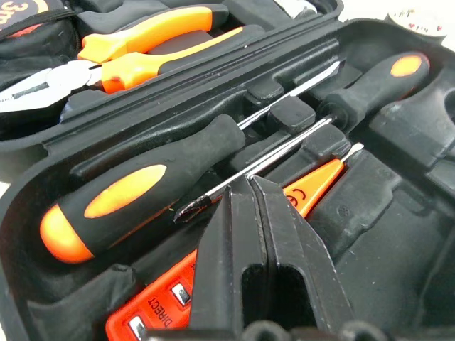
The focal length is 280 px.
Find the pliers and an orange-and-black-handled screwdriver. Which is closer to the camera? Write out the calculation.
Pliers: at (112, 64), depth ≈ 13.5 cm
Orange-and-black-handled screwdriver: at (92, 218), depth ≈ 9.2 cm
Comparison: 9.2 < 13.5
Answer: orange-and-black-handled screwdriver
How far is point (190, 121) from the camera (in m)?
0.13
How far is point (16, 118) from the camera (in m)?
0.12
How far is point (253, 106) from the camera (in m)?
0.14
